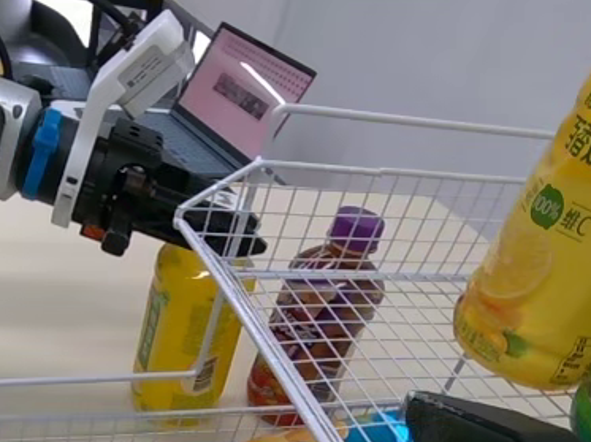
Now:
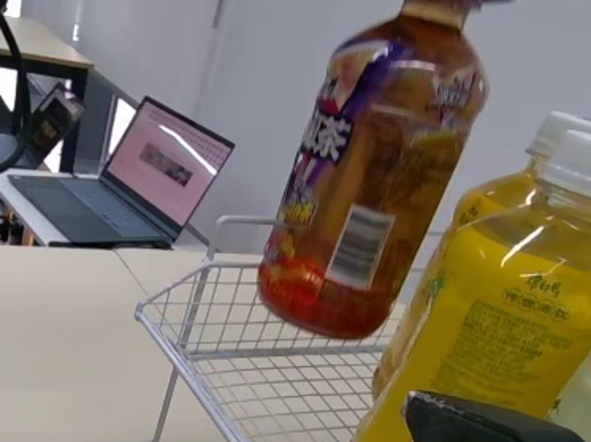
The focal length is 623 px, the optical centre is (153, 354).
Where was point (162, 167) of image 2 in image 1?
[236, 99]
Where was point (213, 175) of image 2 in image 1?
[290, 106]
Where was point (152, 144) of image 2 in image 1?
[227, 75]
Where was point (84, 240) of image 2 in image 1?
hidden
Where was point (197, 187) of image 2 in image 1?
[272, 120]
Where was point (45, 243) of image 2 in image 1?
hidden
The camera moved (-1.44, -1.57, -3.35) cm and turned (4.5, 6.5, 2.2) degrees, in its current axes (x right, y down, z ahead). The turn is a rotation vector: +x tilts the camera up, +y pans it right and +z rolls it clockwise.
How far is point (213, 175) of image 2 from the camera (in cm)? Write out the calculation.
In image 1: (290, 106)
Lens distortion: small
With the camera's turn undone = (290, 106) rotated by (-4.5, -6.5, -2.2) degrees = (206, 161)
Shift in y = 161 - 175 = -14 px
Pixels from centre = 161 - 354 = -193 px
Depth = (focal length * move down - pixels from centre * move ahead) / shift = (623 * (-1.57) - (-193) * (-3.35)) / (-14) = (-978.11 - 646.55) / (-14) = -1624.66 / (-14) = 116.0 cm
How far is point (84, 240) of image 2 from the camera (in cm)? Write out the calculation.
In image 1: hidden, so can't triangulate
Estimated depth: about 109.0 cm
